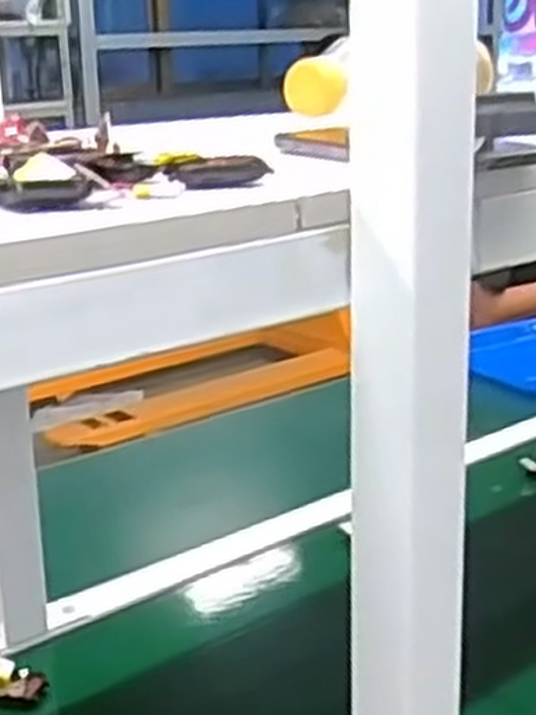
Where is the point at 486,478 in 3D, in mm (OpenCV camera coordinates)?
(231, 127, 1150)

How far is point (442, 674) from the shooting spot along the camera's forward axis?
1.781ft

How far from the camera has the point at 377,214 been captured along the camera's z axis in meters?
0.478

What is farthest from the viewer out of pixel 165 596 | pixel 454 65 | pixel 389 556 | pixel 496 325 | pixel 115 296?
pixel 496 325

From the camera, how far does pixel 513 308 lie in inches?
69.51

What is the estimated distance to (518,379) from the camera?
160.3 cm

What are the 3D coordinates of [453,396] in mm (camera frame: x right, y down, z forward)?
(85, 18, 500)

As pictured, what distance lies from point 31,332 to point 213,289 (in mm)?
82

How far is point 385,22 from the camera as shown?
45.1 centimetres

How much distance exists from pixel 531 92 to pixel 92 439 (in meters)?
2.039

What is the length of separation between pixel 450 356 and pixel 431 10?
15.1cm

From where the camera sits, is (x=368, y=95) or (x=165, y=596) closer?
(x=368, y=95)

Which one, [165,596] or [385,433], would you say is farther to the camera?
[165,596]

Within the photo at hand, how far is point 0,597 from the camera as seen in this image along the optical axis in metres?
0.867

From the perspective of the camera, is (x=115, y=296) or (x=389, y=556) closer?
(x=115, y=296)

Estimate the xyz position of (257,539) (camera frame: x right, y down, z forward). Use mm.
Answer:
(-9, 161, 961)

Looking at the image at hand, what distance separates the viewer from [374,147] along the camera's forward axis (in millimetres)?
472

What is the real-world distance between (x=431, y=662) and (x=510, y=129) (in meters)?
0.343

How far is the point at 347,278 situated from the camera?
499mm

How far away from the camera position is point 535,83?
0.700m

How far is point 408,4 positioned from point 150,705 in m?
0.697

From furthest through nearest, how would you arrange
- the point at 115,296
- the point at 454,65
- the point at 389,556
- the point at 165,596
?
the point at 165,596 → the point at 389,556 → the point at 454,65 → the point at 115,296
